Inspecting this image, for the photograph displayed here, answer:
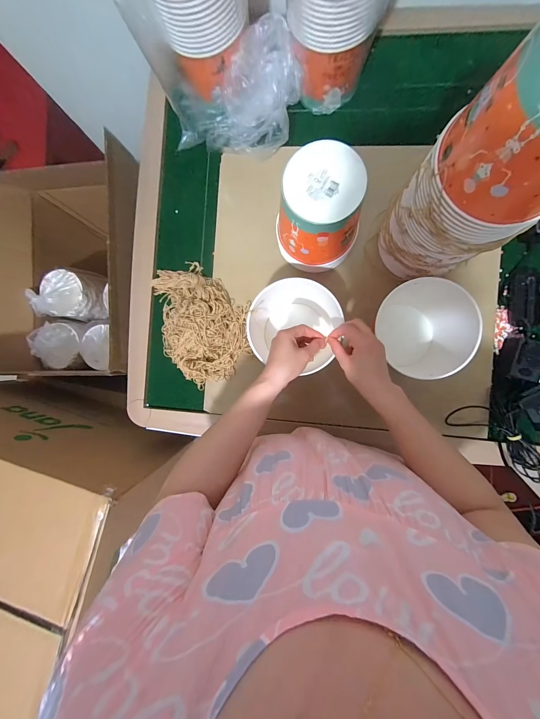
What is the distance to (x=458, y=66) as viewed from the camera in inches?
22.09

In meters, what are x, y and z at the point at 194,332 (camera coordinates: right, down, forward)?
(-0.157, -0.057, 0.573)

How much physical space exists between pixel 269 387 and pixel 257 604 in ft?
0.770

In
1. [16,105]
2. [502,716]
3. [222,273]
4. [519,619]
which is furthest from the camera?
[16,105]

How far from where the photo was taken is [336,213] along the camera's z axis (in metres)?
0.418

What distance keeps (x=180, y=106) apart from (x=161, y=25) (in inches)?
4.55

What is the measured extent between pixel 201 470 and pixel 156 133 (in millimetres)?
731

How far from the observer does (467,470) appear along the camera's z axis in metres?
0.367

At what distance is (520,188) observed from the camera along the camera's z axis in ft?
0.921

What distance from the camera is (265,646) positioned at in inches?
6.90

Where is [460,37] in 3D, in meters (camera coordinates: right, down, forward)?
(0.375, -0.635, 0.541)

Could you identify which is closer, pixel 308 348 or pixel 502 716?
pixel 502 716

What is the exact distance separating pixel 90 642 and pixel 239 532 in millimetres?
121

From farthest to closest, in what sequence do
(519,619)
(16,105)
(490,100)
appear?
(16,105)
(490,100)
(519,619)

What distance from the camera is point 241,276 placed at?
62.2 cm

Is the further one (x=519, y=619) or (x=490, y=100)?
(x=490, y=100)

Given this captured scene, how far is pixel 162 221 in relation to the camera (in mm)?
631

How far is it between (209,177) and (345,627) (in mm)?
764

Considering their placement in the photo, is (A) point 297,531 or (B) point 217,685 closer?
(B) point 217,685

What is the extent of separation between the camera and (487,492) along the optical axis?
0.354m

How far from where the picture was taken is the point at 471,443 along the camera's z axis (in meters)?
0.559

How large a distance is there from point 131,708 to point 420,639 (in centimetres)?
17.6

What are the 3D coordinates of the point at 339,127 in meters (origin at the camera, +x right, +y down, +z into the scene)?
(0.178, -0.593, 0.703)
